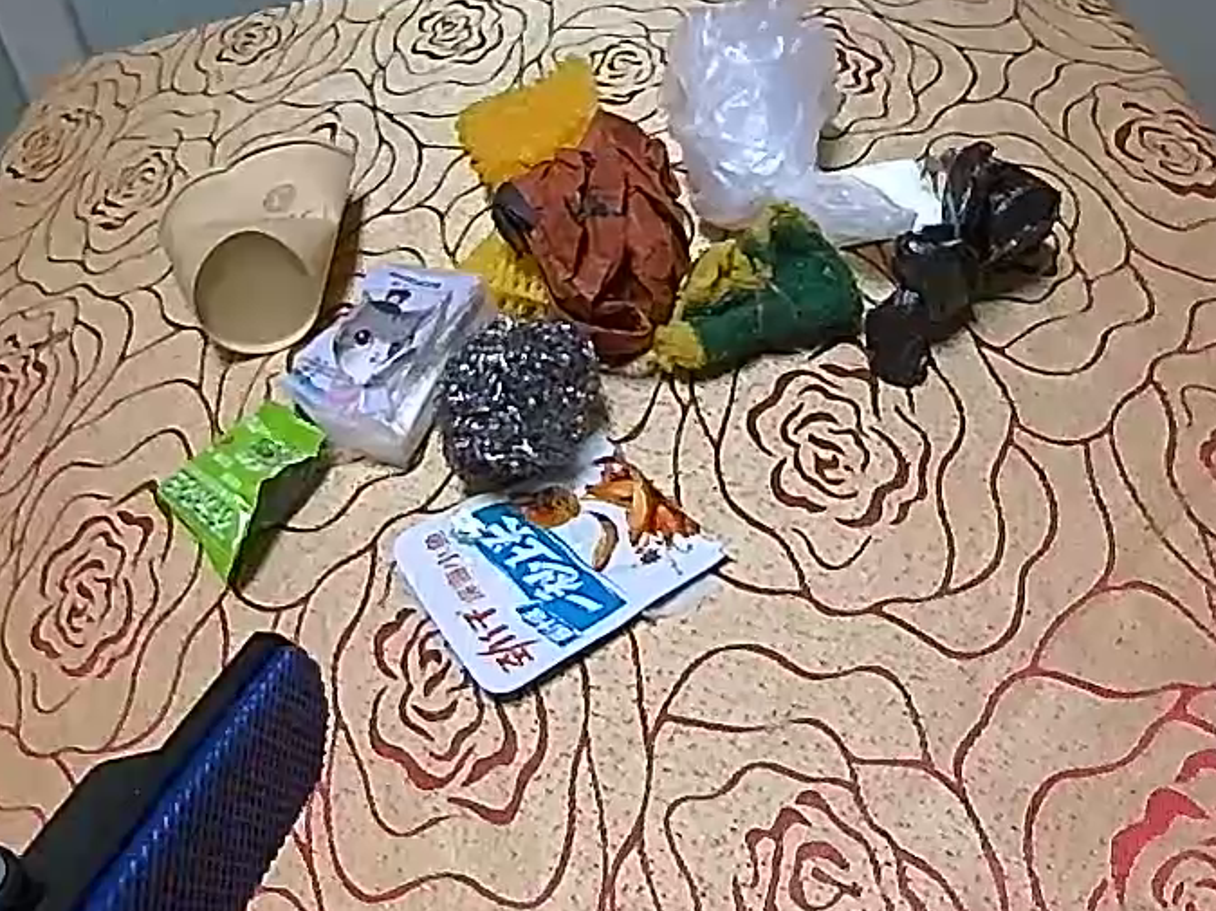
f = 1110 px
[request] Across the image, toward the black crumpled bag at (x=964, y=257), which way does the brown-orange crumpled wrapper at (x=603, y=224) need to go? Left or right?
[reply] right
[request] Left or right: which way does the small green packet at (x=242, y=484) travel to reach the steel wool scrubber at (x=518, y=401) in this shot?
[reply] right
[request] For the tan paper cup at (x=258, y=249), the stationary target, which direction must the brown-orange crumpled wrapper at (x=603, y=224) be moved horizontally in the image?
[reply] left
